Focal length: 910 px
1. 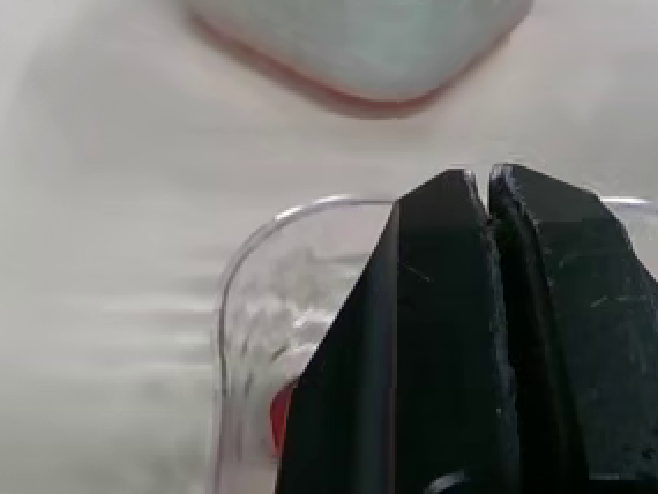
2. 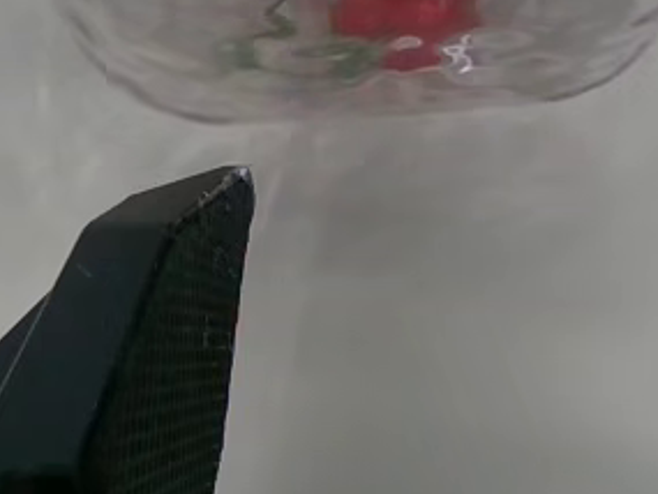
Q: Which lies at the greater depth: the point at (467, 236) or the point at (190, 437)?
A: From the camera's viewpoint, the farther of the point at (467, 236) and the point at (190, 437) is the point at (467, 236).
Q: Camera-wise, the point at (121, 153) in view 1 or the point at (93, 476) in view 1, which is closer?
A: Of the point at (121, 153) in view 1 and the point at (93, 476) in view 1, the shallower in depth is the point at (93, 476) in view 1.
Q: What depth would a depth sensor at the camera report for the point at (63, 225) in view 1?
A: The distance from the camera to the point at (63, 225) in view 1 is 348 mm.
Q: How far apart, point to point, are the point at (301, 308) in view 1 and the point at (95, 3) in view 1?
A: The segment joining the point at (301, 308) in view 1 and the point at (95, 3) in view 1 has a length of 211 mm.
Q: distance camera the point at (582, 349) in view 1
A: In camera coordinates, the point at (582, 349) in view 1 has a depth of 65 mm.
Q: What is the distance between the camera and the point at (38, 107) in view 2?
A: The point at (38, 107) in view 2 lies at roughly 208 mm from the camera.
